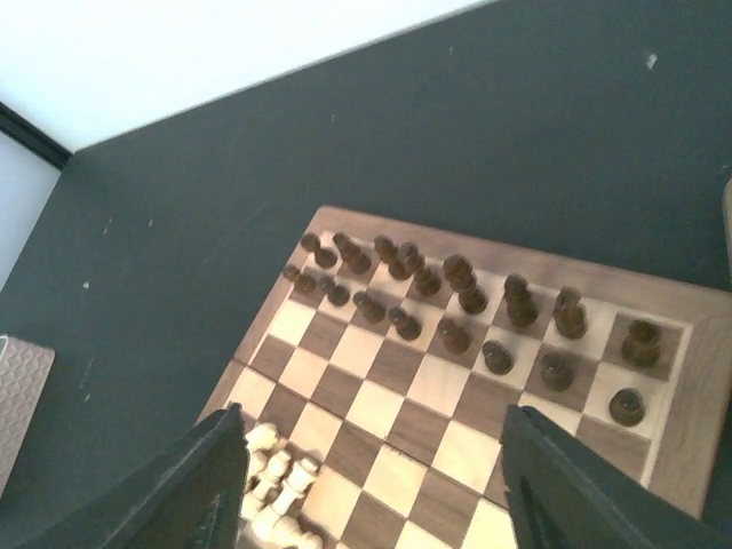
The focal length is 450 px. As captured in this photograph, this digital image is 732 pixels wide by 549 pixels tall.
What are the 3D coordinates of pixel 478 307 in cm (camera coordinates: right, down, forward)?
(7.0, 1.9, 26.9)

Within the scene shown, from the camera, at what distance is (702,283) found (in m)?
0.250

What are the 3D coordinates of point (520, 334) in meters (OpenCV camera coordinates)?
(0.092, 0.034, 0.257)

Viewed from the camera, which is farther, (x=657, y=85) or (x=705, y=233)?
(x=657, y=85)

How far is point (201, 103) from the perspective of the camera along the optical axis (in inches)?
24.35

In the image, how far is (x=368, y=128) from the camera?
43.5 centimetres

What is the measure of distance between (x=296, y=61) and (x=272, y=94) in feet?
0.208

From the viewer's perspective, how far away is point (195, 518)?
0.232 feet

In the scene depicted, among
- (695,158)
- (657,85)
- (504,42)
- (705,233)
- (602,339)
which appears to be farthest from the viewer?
(504,42)

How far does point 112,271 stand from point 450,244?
1.342 ft

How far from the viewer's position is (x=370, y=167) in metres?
0.408

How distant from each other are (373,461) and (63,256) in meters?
0.534

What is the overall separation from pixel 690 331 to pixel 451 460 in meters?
0.138

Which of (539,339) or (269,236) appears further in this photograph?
(269,236)

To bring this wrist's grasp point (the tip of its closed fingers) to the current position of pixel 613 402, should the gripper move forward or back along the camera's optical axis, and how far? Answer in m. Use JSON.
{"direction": "forward", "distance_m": 0.111}

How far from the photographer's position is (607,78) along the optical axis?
34.2 centimetres

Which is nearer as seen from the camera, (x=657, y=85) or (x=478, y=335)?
(x=478, y=335)

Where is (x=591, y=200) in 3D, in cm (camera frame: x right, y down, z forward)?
(15.6, -5.1, 30.1)

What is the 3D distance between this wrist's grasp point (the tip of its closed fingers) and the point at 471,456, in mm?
165

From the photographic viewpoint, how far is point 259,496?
10.60 inches

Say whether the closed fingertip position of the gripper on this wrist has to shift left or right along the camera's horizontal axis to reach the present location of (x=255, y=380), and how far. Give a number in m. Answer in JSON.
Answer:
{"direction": "left", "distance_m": 0.079}

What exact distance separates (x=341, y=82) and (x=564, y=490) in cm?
49.4

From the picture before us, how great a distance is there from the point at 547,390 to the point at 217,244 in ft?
1.114

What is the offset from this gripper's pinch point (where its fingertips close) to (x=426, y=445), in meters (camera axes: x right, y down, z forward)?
(0.033, 0.062, 0.155)

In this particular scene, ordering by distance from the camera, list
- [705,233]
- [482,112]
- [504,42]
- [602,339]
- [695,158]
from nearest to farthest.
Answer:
[602,339] < [705,233] < [695,158] < [482,112] < [504,42]

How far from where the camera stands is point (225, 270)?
0.429m

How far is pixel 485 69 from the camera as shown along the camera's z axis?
404mm
